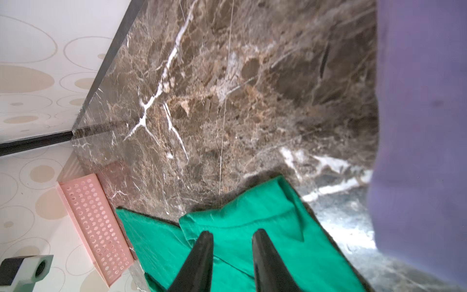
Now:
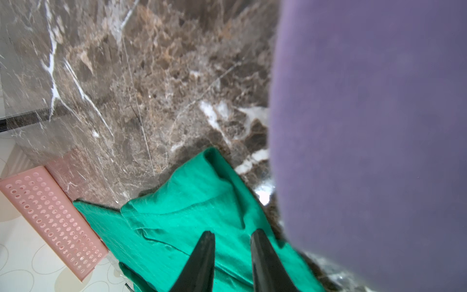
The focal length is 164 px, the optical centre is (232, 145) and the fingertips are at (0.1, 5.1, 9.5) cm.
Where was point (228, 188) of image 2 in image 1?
[291, 208]
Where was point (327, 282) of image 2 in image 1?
out of view
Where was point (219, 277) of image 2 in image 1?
out of view
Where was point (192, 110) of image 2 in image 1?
[272, 152]
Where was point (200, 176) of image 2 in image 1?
[270, 197]
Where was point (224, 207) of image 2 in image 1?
[286, 222]
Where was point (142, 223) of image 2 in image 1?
[196, 234]
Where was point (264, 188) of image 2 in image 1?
[325, 215]
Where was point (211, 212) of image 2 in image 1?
[273, 227]
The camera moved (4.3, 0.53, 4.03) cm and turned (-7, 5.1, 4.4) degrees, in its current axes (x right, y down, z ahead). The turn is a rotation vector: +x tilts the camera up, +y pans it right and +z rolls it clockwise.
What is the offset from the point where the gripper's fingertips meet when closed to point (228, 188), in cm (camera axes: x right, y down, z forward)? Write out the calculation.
Same point in image 1: (291, 208)
Lens distortion: small
With the camera's turn undone = (291, 208) rotated by (7, -5.1, -4.4) degrees = (277, 181)
Shift in x = 277 − 228 = 49 px
Pixels from centre = 277 − 232 = 45 px
Depth = (focal length × move right − pixels from centre × move ahead) / shift = (164 × 4.3 − 45 × 4.03) / 49 = (705.2 − 181.35) / 49 = 523.85 / 49 = 10.7 cm
Right of the camera = (x − centre x) × depth / focal length = (228 − 232) × 10.7 / 164 = -0.3 cm
Down from the camera = (y − centre y) × depth / focal length = (188 − 145) × 10.7 / 164 = 2.8 cm
From the fingertips = (right, down, depth) − fingertips = (-0.3, 2.8, 10.7) − (0.1, 5.1, 9.5) = (-0.4, -2.3, 1.2) cm
Would closing now pinch that exact spot? no
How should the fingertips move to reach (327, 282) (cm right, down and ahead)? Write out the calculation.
Same point in image 1: out of view, so can't triangulate
Depth by eye ≈ 9.8 cm
Right of the camera ≈ 5.7 cm
Down from the camera ≈ 7.7 cm
From the fingertips = (right, down, depth) − fingertips = (5.7, 7.7, 9.8) − (0.1, 5.1, 9.5) = (5.6, 2.6, 0.3) cm
Would closing now pinch that exact spot? no
